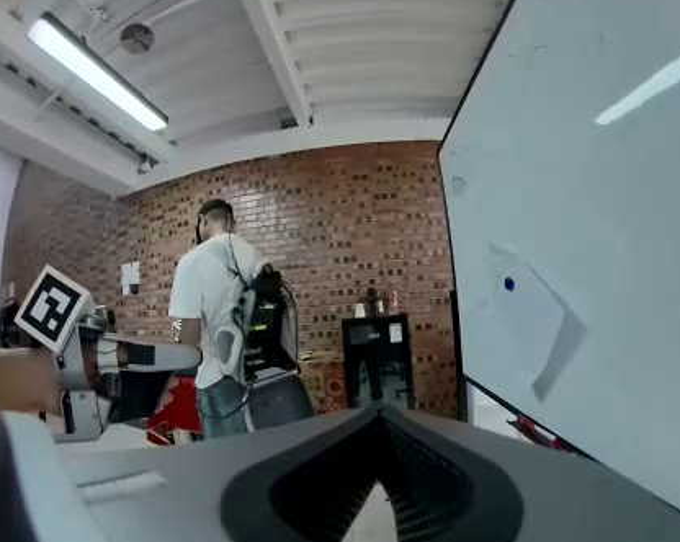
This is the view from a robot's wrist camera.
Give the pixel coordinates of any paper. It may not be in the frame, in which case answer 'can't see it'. (535, 325)
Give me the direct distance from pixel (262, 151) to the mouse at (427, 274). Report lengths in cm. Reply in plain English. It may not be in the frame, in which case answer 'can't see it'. can't see it
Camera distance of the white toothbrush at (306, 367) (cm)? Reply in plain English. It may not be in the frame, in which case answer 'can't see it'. can't see it
